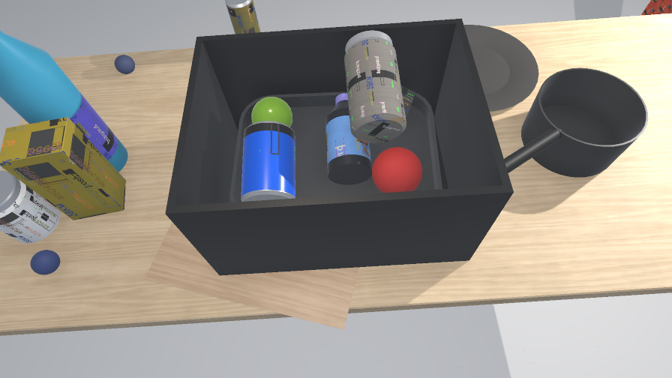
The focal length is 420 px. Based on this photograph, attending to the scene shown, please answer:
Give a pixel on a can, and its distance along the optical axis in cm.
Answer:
(268,162), 56.0 cm

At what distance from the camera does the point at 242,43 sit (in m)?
0.638

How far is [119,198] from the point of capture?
0.734m

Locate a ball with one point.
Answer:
(124, 64)

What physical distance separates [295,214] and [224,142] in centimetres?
28.0

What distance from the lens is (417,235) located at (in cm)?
57.1

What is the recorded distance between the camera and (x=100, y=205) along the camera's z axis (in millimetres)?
717

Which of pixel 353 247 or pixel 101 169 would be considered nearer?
pixel 353 247

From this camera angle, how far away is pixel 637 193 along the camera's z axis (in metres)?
0.715

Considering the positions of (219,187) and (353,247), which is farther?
(219,187)

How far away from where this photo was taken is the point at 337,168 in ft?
1.975

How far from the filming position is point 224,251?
1.934 feet

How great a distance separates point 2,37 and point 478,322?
59.34 inches

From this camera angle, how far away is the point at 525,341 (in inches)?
57.73

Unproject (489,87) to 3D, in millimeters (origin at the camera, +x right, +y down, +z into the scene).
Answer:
(308, -204, 844)

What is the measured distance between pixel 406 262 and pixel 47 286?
22.82 inches

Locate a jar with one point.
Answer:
(373,88)

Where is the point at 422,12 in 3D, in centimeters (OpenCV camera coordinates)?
(48.7, -99.2, 236.0)

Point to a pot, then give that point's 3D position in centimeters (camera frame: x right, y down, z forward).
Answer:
[582, 118], at (46.6, -13.4, 79.5)

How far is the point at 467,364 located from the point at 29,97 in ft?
4.671

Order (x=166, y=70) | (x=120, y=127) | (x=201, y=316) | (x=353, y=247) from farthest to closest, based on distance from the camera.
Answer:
(x=166, y=70) > (x=120, y=127) > (x=201, y=316) > (x=353, y=247)
